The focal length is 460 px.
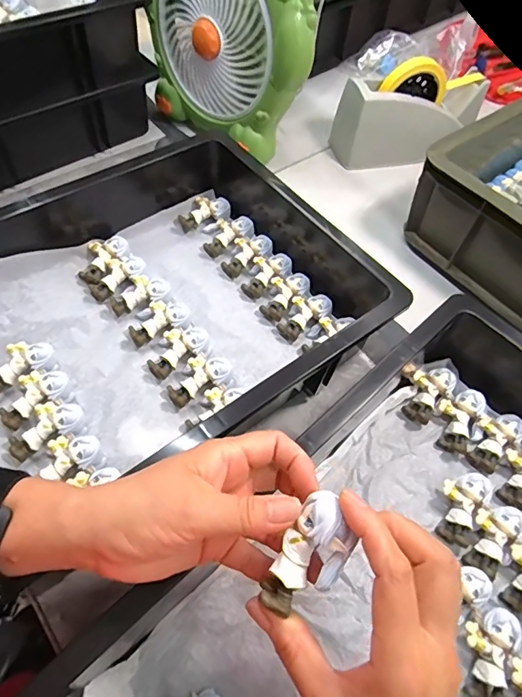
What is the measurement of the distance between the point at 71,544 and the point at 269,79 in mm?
520

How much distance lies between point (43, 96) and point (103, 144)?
0.113m

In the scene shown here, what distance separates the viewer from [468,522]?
38.0 centimetres

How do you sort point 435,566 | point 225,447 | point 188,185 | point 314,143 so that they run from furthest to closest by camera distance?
point 314,143
point 188,185
point 225,447
point 435,566

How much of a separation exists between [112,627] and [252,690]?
12.8cm

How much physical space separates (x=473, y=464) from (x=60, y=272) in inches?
18.12

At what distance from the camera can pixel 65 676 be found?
0.816 ft

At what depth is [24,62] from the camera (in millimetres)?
485

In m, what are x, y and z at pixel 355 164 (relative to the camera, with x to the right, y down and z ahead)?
(0.134, -0.260, 0.649)

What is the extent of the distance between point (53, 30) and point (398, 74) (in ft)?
1.322

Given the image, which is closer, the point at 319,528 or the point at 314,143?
the point at 319,528

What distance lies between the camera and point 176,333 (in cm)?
45.5

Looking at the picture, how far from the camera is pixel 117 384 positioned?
1.429 ft

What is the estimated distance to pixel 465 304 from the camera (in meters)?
0.411

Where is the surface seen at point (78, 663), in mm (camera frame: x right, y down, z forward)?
(-101, 174, 253)

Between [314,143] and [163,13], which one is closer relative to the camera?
[163,13]

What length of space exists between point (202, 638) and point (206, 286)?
327 millimetres

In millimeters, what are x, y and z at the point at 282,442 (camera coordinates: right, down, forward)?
(12, 55, 267)

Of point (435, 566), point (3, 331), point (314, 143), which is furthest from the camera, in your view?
point (314, 143)

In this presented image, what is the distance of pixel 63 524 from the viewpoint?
8.84 inches

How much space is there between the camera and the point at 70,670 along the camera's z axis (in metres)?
0.251

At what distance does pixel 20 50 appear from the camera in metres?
0.477

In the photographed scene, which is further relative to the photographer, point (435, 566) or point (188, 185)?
point (188, 185)
